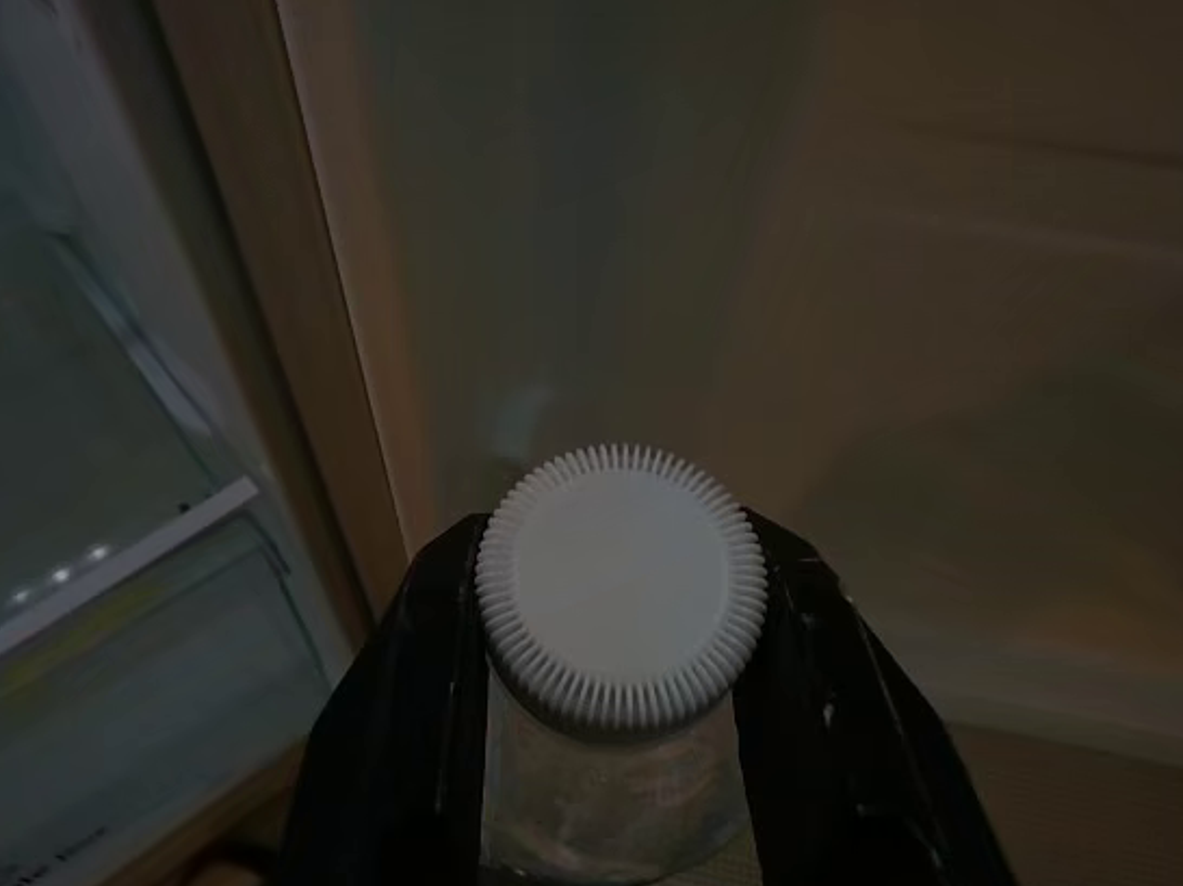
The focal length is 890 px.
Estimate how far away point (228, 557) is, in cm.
40.0
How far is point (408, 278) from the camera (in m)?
0.20
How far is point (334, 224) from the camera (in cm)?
18.7
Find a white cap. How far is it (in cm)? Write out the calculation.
Position in the image: (620, 559)
Edge pixels: (477, 591), (765, 591)
Size in pixels = 765 − 477 = 288 px
Actual size ≈ 2.8 cm
Depth = focal length × actual size / size in pixels = 890 × 2.8 / 288 = 8.7 cm
